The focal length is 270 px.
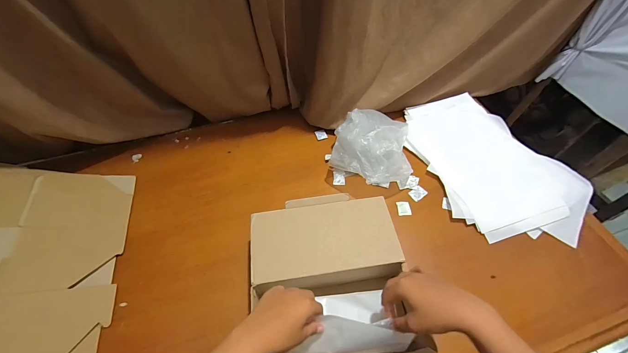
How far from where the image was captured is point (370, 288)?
0.48 meters

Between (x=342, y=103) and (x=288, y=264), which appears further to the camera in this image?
(x=342, y=103)

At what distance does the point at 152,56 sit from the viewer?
562 millimetres

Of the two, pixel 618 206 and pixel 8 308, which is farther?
pixel 618 206

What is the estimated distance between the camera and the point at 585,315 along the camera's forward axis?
1.684 feet

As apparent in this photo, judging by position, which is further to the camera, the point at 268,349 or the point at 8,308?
the point at 8,308

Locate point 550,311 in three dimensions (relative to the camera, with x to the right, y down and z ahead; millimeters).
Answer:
(447, 257, 520)

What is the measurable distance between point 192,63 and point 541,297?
86.4cm

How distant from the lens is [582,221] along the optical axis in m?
0.61

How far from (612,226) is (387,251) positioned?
168.7 centimetres

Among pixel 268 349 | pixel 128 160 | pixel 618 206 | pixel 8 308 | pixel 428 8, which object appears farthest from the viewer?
pixel 618 206

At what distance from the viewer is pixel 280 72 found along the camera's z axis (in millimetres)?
660

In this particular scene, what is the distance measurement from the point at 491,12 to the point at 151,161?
905mm

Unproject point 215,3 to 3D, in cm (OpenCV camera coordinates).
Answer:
(-18.5, -32.4, 51.5)

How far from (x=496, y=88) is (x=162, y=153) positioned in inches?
40.29

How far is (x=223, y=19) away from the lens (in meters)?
0.54

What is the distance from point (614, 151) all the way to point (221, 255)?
1505 mm

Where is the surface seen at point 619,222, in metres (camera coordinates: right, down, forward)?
(1.536, 0.230, 1.382)

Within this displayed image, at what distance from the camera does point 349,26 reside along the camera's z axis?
0.54 m

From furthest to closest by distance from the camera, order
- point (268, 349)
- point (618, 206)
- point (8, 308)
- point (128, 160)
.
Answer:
point (618, 206) > point (128, 160) > point (8, 308) > point (268, 349)

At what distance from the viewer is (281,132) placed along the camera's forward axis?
0.79 meters

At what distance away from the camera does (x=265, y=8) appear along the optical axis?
522 millimetres

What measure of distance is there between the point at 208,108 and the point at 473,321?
0.71m
